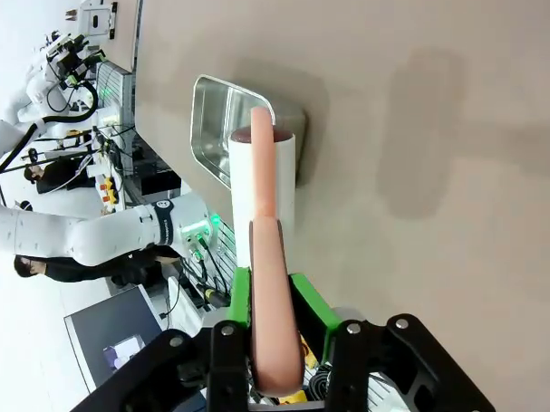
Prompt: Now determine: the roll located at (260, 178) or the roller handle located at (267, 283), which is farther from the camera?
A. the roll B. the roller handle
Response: A

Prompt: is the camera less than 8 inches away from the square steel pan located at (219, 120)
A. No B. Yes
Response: A

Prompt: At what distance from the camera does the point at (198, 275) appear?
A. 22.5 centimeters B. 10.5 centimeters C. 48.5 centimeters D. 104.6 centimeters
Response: D

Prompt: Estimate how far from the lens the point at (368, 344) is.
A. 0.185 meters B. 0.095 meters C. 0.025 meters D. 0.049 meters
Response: B

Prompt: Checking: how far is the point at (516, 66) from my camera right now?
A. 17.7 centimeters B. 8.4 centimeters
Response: A

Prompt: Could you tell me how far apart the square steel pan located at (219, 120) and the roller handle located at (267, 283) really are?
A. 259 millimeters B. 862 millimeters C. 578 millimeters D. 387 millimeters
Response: D

